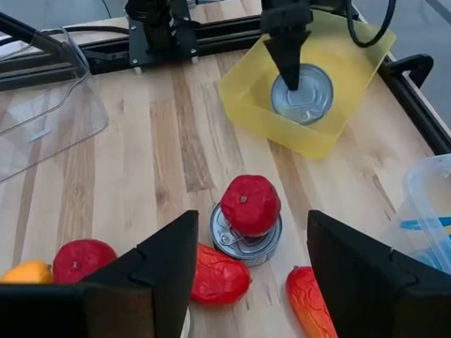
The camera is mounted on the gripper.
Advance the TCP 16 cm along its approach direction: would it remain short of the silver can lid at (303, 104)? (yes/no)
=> Yes.
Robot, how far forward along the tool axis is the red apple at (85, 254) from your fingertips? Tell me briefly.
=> Roughly 18.2 cm.
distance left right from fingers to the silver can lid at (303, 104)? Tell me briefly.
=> My estimate is 10.2 cm to the right.
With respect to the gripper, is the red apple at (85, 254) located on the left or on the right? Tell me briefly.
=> Looks like left.
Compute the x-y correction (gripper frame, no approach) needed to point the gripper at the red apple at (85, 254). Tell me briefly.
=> Shift 16.3 cm to the left and 14.6 cm down.
